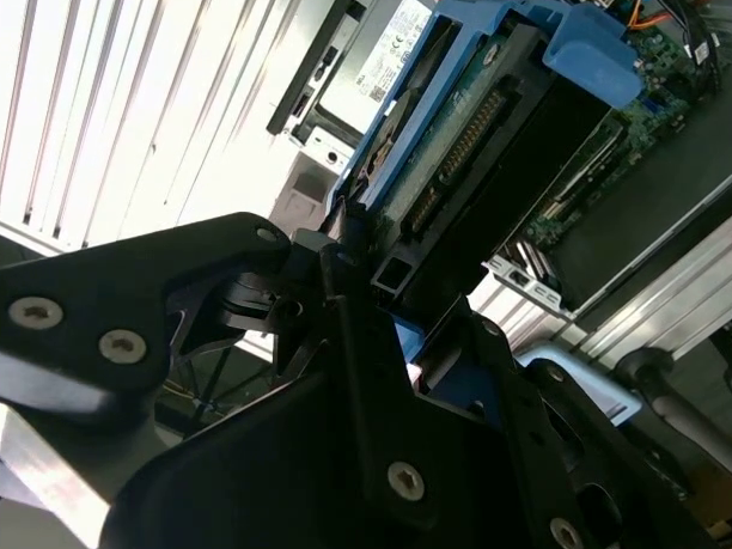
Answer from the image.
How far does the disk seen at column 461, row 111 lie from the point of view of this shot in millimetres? The camera is 118 millimetres from the disk seen at column 461, row 111.
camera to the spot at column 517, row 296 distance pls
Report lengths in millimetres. It's 660 millimetres away.
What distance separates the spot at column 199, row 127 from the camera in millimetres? Close to 559 millimetres.
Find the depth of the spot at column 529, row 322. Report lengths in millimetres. It's roughly 683 millimetres from the lens.
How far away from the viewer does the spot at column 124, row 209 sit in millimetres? Roughly 622 millimetres from the viewpoint.
